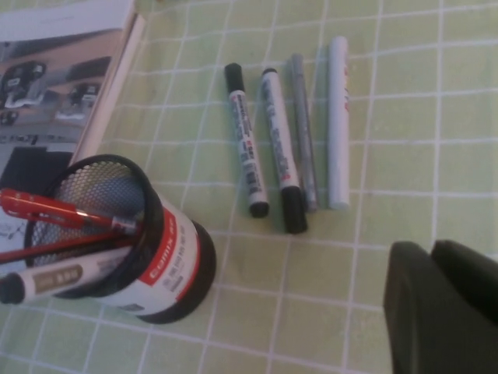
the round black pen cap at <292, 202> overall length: 3 cm.
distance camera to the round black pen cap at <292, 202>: 34 cm.
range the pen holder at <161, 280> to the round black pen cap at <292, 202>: 11 cm.
